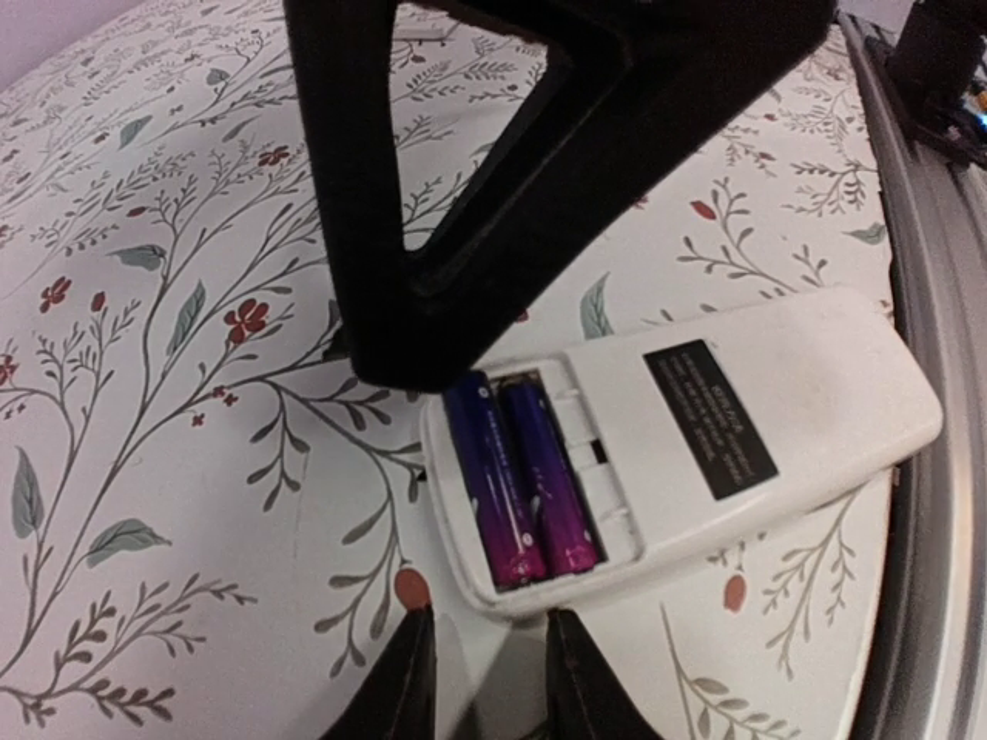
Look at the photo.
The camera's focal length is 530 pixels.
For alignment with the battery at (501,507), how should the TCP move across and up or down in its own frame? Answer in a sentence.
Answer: The in-plane displacement from the gripper axis to the battery at (501,507) amounts to 0.2 cm right and 2.0 cm up.
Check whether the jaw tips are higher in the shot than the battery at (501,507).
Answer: No.
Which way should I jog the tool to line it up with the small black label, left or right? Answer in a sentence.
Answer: With respect to the fingers, the small black label is located on the right.
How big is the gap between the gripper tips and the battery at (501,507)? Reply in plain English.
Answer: Straight-line range from the fingertips to the battery at (501,507): 1 inch.
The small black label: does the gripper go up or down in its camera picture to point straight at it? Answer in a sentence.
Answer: Per the wrist feed, pointing the jaws at the small black label needs a move up.
